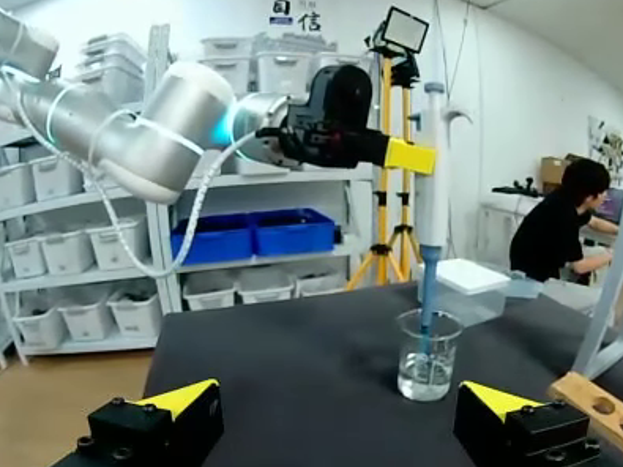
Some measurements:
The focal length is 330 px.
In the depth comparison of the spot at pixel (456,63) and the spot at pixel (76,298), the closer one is the spot at pixel (76,298).
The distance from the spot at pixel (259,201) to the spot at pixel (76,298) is 1.37 metres.
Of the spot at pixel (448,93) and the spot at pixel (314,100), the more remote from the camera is the spot at pixel (448,93).
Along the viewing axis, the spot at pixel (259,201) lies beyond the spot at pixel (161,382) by 1.86 metres.
